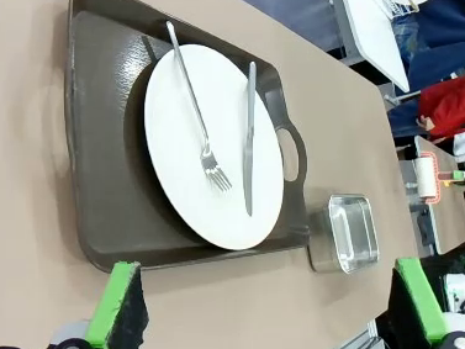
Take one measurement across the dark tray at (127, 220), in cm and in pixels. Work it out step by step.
True size ≈ 28.0 cm
Edges: (171, 17), (199, 261)
Apparent size = √((199 - 171)² + (261 - 17)²) = 246 px
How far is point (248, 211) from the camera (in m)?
0.562
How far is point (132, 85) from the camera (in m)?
0.462
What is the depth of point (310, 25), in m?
3.220
